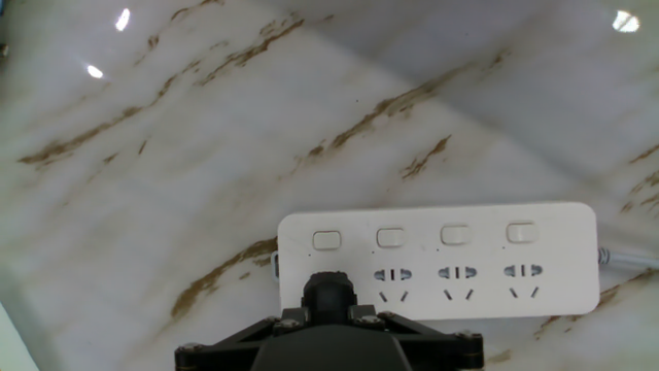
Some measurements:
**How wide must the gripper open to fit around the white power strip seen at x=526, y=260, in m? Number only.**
0.060

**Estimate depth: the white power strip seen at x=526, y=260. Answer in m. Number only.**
0.255

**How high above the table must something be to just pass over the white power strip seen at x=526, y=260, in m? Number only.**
0.074

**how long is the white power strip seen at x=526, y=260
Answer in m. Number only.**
0.177

